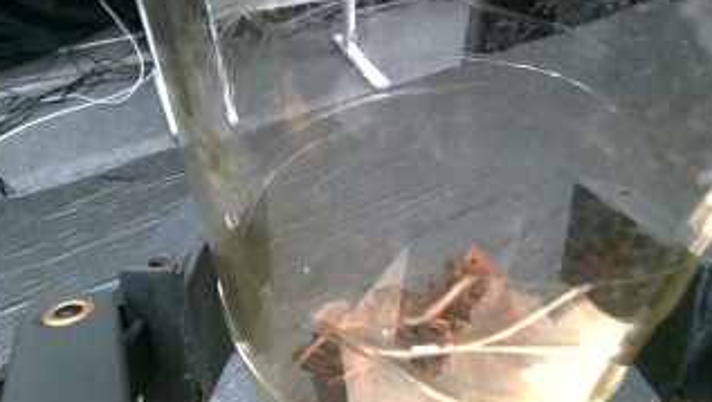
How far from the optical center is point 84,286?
179 mm

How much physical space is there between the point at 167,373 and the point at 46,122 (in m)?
1.963

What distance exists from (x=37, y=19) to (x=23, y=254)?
2.008m

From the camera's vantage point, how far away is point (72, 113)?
5.743 ft

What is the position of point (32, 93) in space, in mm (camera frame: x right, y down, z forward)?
(-1210, -405, 1846)

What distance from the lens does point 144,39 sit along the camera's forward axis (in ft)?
6.596

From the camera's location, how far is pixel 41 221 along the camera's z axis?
0.203 metres

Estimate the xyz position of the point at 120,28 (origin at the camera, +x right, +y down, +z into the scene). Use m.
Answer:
(-0.933, -0.686, 1.933)

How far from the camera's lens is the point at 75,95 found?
6.039 ft

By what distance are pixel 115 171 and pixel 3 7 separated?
1968 mm

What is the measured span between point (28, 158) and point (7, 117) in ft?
0.959

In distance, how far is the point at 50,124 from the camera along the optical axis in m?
1.704

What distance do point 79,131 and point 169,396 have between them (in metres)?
1.858

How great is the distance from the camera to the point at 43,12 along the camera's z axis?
5.779 ft

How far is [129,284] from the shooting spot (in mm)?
71

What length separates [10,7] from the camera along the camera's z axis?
5.624ft

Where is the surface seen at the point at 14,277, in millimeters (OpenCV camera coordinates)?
(-124, 28, 182)
